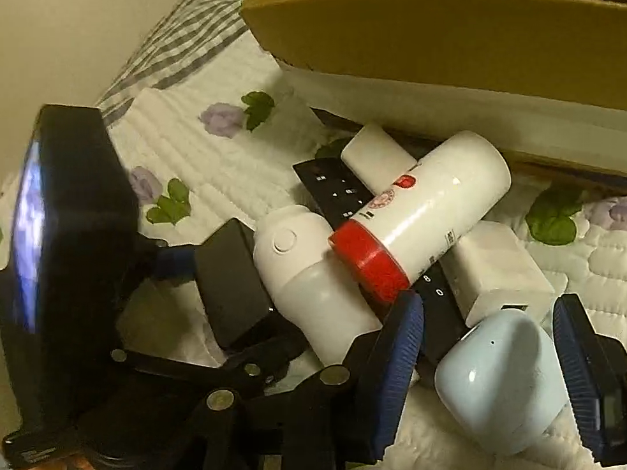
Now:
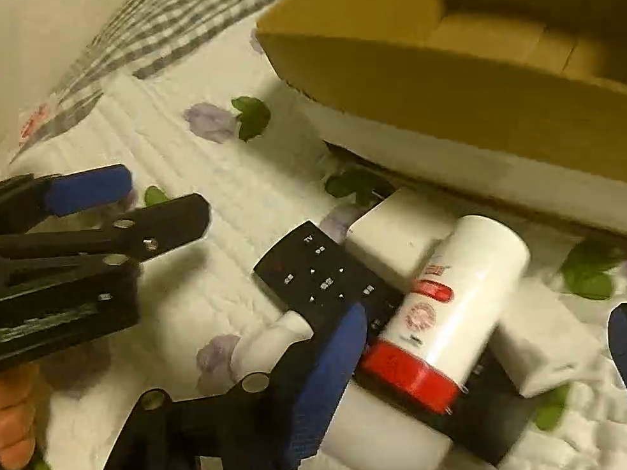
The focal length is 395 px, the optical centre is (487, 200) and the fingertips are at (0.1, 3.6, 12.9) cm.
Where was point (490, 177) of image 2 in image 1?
[457, 118]
